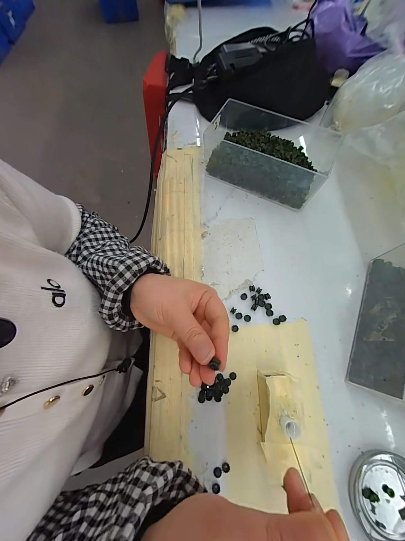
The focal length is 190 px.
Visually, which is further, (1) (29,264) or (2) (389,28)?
(2) (389,28)

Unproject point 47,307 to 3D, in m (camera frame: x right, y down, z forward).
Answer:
(-0.132, 0.032, 0.162)

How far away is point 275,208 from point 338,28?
1.233ft

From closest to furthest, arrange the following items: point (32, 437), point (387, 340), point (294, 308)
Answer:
point (32, 437) → point (387, 340) → point (294, 308)

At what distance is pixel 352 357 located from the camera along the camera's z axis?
0.232m

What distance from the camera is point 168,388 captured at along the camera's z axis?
8.79 inches

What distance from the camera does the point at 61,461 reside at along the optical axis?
17.0 cm

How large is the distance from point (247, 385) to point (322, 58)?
615mm

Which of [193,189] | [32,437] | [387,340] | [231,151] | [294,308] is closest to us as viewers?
[32,437]

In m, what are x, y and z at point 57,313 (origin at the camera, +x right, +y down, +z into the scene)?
(-0.128, 0.038, 0.169)

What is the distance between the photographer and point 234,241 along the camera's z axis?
29.0 cm

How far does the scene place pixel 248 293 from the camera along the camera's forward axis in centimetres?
26.1

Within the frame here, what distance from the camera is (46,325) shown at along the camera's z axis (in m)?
0.162

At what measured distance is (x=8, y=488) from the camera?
0.130 metres

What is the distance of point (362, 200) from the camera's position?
0.326 m

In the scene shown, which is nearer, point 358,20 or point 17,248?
point 17,248

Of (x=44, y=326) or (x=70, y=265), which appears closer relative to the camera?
(x=44, y=326)

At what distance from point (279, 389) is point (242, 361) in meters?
0.048

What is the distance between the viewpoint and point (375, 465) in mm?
200

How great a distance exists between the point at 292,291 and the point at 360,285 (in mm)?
95

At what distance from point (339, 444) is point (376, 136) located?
1.215 feet

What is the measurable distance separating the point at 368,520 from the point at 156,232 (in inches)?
15.64

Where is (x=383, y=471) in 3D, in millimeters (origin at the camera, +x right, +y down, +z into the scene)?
(188, 209, 199)
